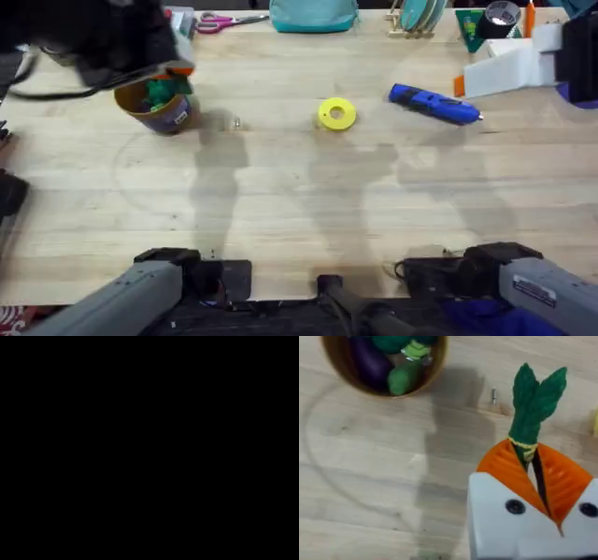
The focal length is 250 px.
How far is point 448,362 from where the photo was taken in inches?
15.85

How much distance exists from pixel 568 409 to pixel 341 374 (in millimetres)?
360

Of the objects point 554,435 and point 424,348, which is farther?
point 554,435

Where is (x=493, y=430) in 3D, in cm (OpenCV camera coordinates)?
(7.6, -2.9, 42.2)

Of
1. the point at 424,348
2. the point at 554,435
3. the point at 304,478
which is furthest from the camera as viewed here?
the point at 554,435

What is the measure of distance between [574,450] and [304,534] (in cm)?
46.6

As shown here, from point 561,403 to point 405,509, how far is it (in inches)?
12.63

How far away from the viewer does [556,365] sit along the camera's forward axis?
0.42 meters

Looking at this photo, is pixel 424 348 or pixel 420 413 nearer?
pixel 424 348

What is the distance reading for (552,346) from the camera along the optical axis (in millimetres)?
421

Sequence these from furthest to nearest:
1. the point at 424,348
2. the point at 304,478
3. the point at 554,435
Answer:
1. the point at 554,435
2. the point at 304,478
3. the point at 424,348

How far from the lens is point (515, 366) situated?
0.42 m

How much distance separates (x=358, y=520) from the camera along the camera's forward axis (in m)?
0.41

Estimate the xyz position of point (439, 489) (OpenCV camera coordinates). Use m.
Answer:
(-0.014, 0.068, 0.420)

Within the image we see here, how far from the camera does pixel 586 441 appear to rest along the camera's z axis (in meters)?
0.45

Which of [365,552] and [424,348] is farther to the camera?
[365,552]

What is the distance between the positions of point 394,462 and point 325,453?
0.10 m

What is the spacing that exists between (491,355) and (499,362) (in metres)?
0.02

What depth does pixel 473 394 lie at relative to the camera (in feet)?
1.35

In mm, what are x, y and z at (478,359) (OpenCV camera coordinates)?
(49, -142, 408)

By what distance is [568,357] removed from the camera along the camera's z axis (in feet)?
1.40

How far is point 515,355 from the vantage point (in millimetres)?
415

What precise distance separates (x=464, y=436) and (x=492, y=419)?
0.06 m
